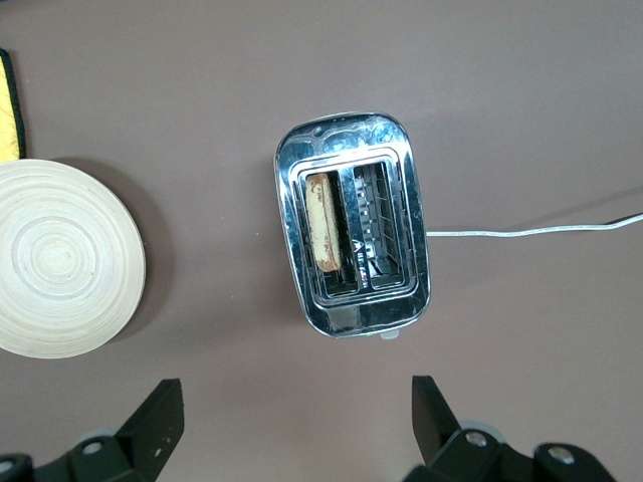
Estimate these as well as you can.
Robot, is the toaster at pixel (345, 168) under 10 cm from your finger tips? no
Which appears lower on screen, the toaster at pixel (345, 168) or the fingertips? the fingertips
